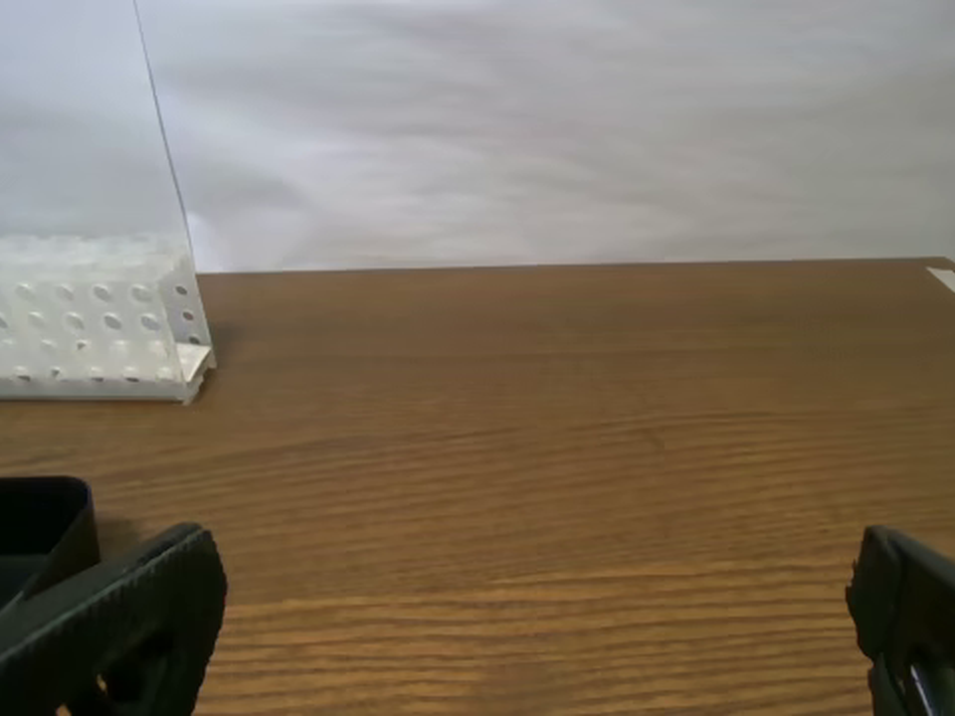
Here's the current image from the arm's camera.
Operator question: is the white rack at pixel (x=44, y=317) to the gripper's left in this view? Yes
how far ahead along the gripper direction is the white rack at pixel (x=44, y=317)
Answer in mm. 267 mm
